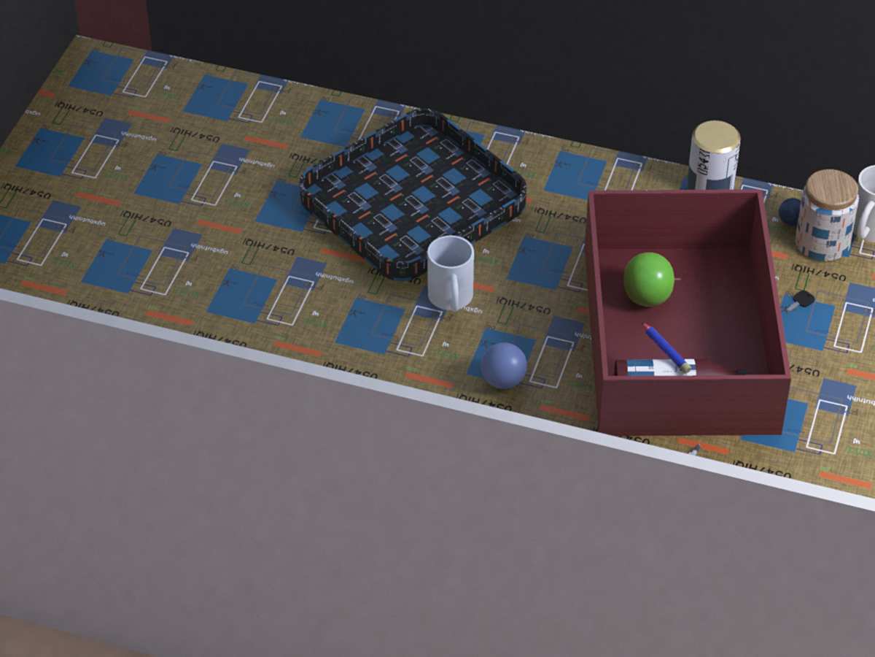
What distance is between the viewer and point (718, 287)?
3426mm

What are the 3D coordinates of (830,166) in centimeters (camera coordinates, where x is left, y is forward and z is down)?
(-68.1, 393.5, -28.0)

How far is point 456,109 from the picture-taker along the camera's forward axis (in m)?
4.114

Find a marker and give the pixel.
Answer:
[667, 349]

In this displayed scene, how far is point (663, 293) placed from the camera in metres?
3.353

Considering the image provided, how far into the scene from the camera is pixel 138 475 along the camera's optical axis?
3.401 metres

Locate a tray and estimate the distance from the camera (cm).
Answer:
[411,192], 356.7 cm

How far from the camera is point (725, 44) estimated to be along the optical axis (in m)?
3.817

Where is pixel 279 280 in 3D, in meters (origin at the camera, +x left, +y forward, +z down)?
(0.239, 3.439, -0.072)

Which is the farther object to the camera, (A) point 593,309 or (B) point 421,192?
(B) point 421,192

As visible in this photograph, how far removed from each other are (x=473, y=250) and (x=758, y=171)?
0.831 m

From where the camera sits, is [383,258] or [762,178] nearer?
[383,258]

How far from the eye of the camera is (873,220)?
11.360 ft

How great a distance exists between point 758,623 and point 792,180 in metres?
1.058

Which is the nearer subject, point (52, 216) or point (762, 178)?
point (52, 216)

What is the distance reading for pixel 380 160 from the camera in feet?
11.870

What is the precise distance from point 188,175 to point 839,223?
1.019m

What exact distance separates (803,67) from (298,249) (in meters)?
0.938

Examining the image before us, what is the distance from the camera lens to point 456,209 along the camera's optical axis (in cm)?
354.1
